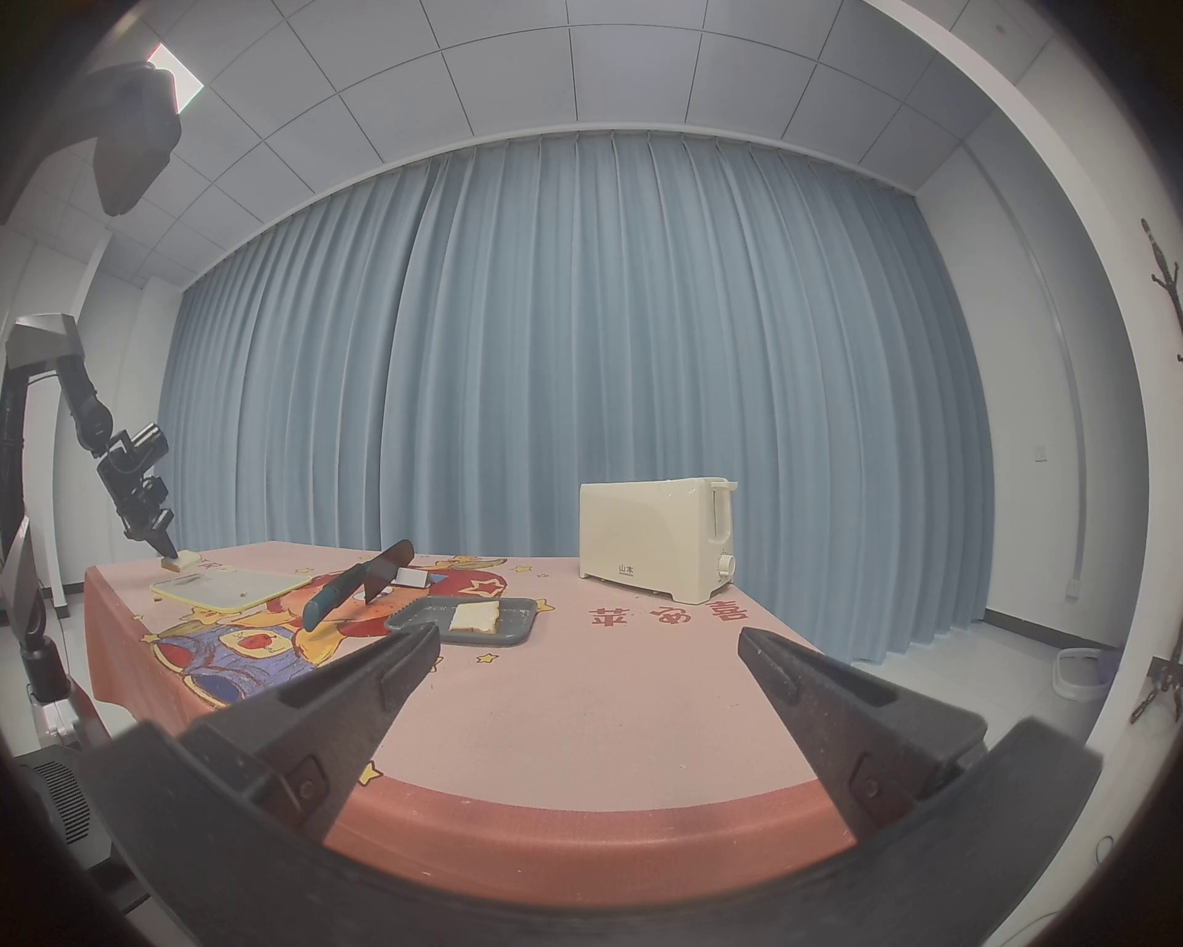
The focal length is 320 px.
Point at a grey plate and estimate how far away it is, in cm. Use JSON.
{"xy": [437, 610], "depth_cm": 36.2}
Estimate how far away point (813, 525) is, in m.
1.137
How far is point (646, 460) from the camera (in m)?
1.185
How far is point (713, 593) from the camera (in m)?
0.419
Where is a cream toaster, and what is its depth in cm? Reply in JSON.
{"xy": [647, 534], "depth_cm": 43.0}
